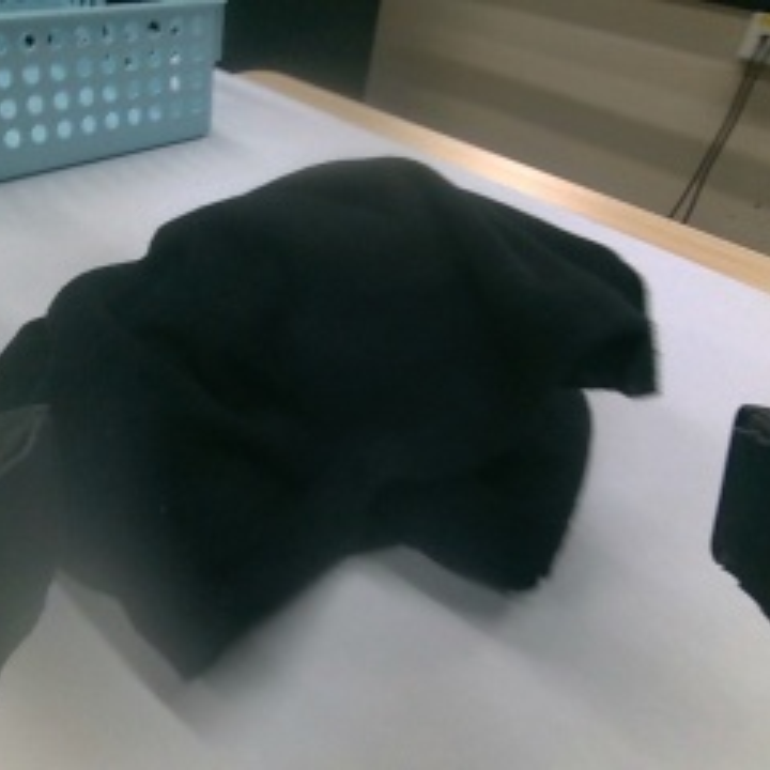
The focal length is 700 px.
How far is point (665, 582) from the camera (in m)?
0.21
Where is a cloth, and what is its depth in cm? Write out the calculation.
Pixel: (338, 351)
Edge pixels: (272, 180), (367, 550)
Apparent span = √((367 - 272)² + (550 - 180)²) = 382 px
Real span ≈ 11.5 cm
Distance from the camera = focal length × real span / apparent span = 700 × 11.5 / 382 = 21.1 cm
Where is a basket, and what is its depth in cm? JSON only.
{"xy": [46, 81], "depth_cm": 36.2}
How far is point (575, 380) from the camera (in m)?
0.17
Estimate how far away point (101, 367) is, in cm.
19.5
